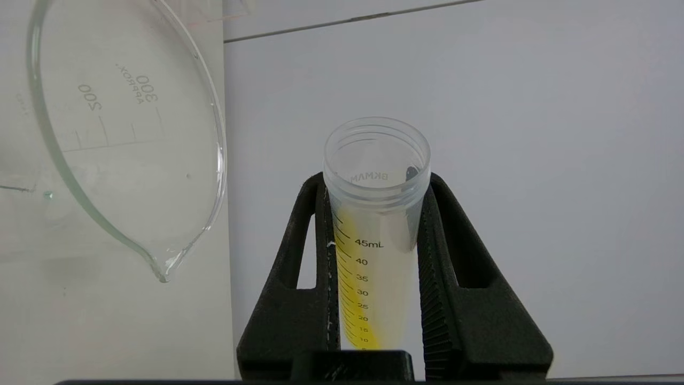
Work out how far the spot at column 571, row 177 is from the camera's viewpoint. 34.5 centimetres
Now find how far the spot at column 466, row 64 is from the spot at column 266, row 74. 22.6 centimetres
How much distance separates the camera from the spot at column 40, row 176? 16.9 centimetres
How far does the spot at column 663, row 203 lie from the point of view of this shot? 33.1 centimetres
